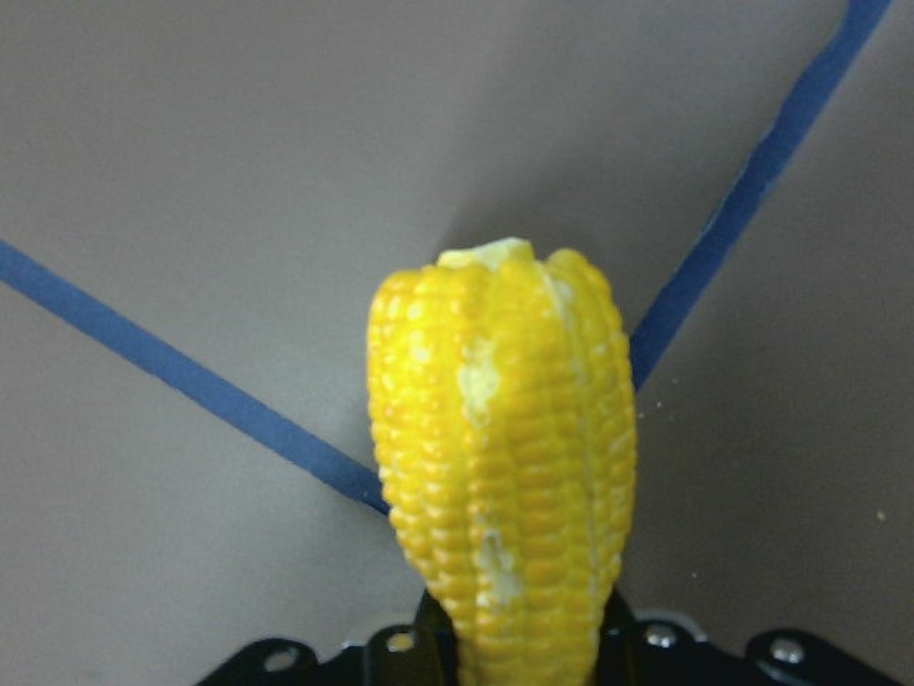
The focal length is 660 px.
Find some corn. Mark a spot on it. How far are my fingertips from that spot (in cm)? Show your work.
Where the fingertips would meet: pixel (512, 583), depth ≈ 16.0 cm
Corn: pixel (503, 399), depth ≈ 10.6 cm
Forward = object depth − fingertip depth = 10.6 − 16.0 = -5.4 cm
Right of the fingertips ≈ -0.6 cm
Down from the fingertips ≈ -4.9 cm
Distance = √(forward² + right² + down²) = √((-5.4)² + (-0.6)² + (-4.9)²) = 7.3 cm
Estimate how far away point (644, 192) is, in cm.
18.1
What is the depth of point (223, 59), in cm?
18.1
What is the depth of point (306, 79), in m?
0.181
